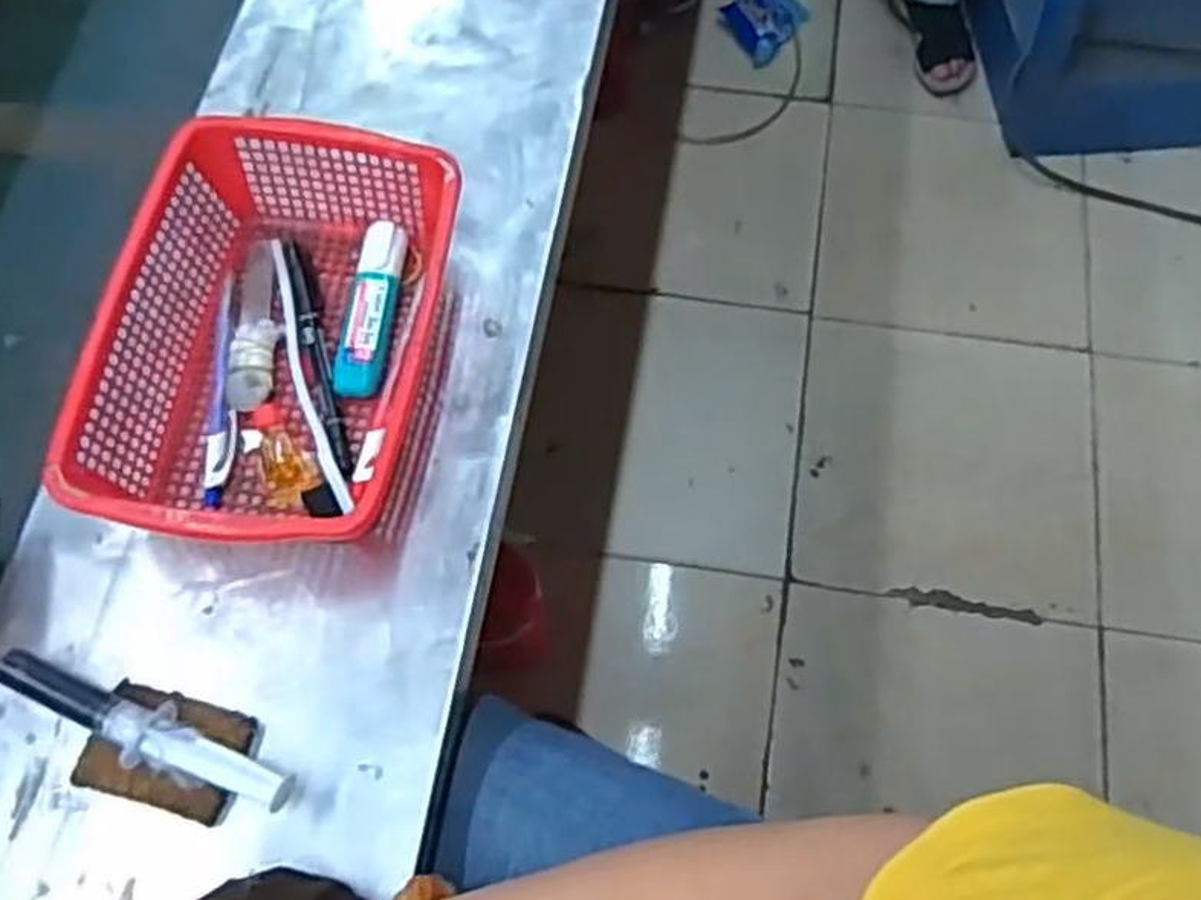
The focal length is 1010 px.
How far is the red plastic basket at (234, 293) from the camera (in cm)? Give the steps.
Edge pixels: (337, 125), (198, 541)
Actual size: about 22.8 cm
Apparent size = sqrt((337 - 198)^2 + (541 - 125)^2) = 439 px
Depth = focal length * actual size / apparent size = 1010 * 22.8 / 439 = 52.5 cm
